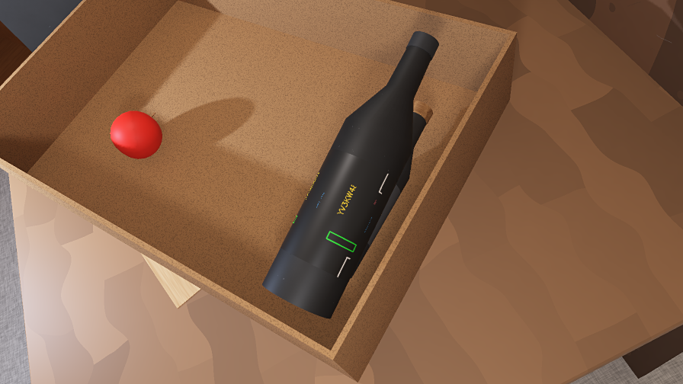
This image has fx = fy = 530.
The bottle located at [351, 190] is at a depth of 0.502 m.
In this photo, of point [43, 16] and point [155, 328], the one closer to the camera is point [155, 328].
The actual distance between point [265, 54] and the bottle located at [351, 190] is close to 0.399 m.
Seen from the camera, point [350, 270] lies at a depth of 0.515 m.
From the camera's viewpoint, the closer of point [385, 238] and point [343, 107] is point [385, 238].
